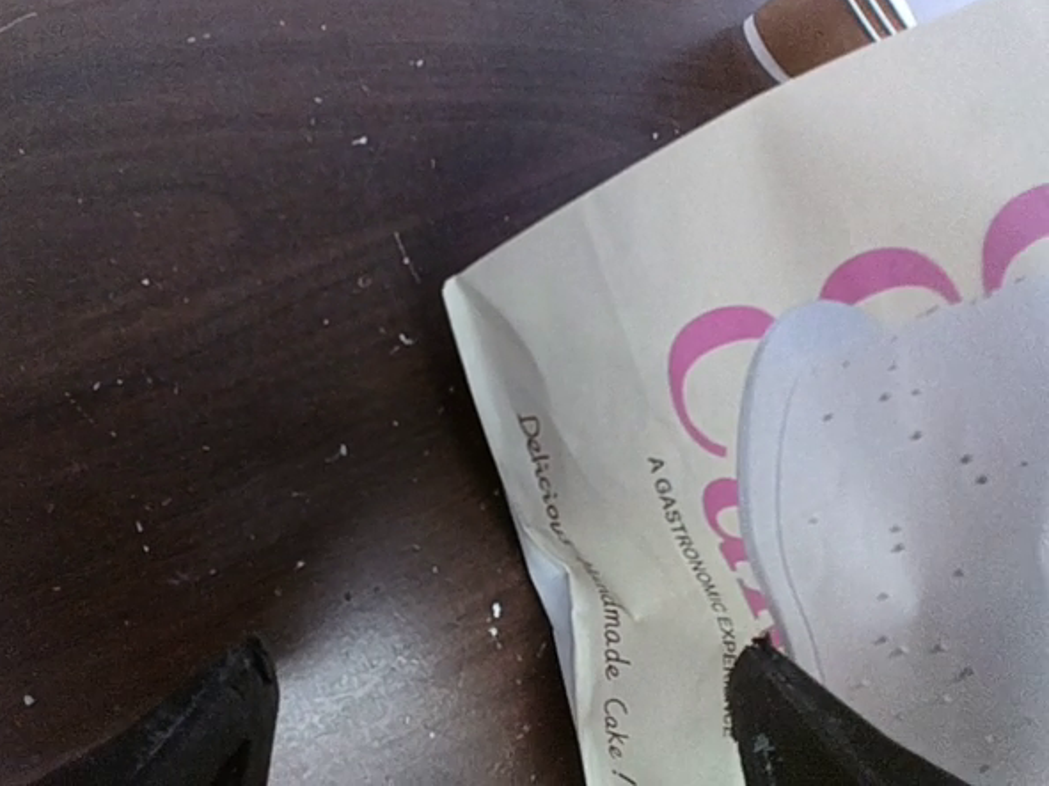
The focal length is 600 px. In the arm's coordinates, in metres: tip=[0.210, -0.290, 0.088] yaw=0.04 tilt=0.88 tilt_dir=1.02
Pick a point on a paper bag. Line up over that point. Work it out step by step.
Paper bag: pixel (877, 187)
Where the gripper would land: (354, 621)
Offset right in the image ≈ 0.042 m
Offset up in the image ≈ 0.082 m
Image right, in the arm's axes = (cos(yaw), sin(yaw)) = (cos(0.04), sin(0.04)) = (0.999, 0.040)
Image up, in the arm's axes = (-sin(yaw), cos(yaw)) = (-0.040, 0.999)
Move = offset right × image right + offset up × image up = 0.042 × (0.999, 0.040) + 0.082 × (-0.040, 0.999) = (0.039, 0.084) m
Goal = tip + move = (0.210, -0.290) + (0.039, 0.084) = (0.249, -0.206) m
Length of the move = √(0.039² + 0.084²) = 0.093 m
Lined up before the move (within 0.02 m)? 0.093 ≥ 0.02, so no
